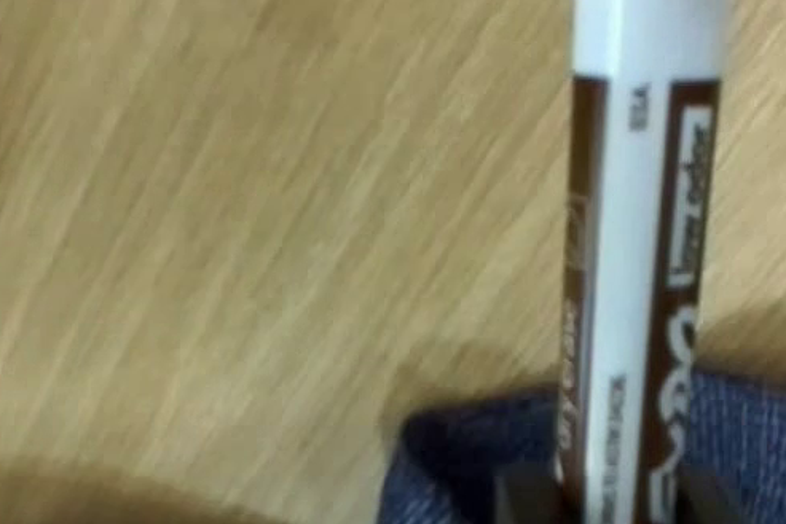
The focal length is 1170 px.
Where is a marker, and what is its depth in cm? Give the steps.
Location: (640, 222)
Edge pixels: (563, 292), (698, 298)
Size in pixels = sqrt((698 - 563)^2 + (298 - 292)^2) = 135 px
True size ≈ 1.6 cm
Distance from the camera = focal length * true size / size in pixels = 1170 * 1.6 / 135 = 13.9 cm
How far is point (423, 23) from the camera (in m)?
0.229
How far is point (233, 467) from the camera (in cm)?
28.2
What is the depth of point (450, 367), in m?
0.268
